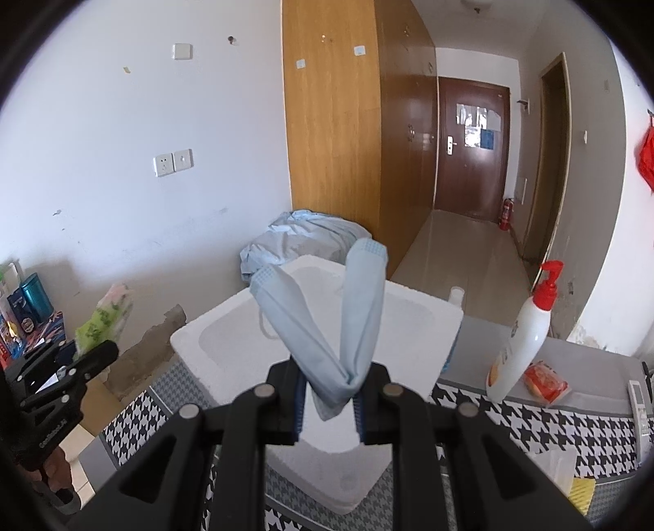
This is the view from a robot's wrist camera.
Relative to the camera, the spot at pixel (278, 410) sits at a depth of 2.8 inches.
Relative to the camera, the spot at pixel (536, 205) sits at a depth of 69.9 inches.
Relative to the camera, the spot at pixel (212, 375) sits at a depth of 5.6 inches.
Relative to the camera, the spot at pixel (250, 234) sits at a depth of 52.0 inches.
Relative to the camera, the spot at pixel (386, 98) sits at a depth of 40.5 inches.
Relative to the camera, the spot at pixel (313, 112) sits at a depth of 46.0 inches.
The spot at pixel (474, 123) lies at roughly 97.3 inches from the camera.
